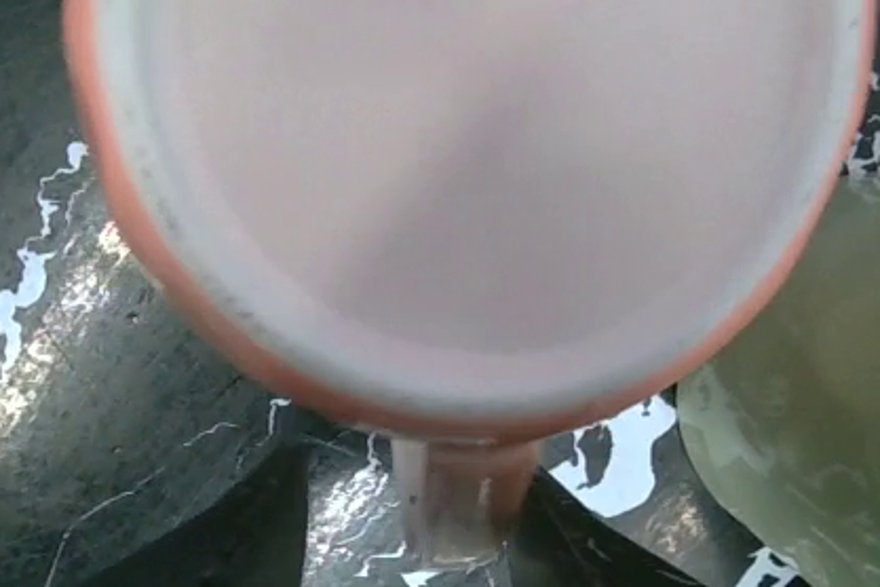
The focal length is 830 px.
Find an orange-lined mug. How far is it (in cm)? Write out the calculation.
Location: (467, 140)
Edge pixels: (112, 209), (819, 209)
Apparent size = 819 - 112 = 707 px
Actual size: about 6.8 cm
Depth = focal length * actual size / apparent size = 830 * 6.8 / 707 = 8.0 cm
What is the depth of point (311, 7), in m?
0.071
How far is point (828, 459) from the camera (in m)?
0.132
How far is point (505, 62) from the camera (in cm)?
7.4
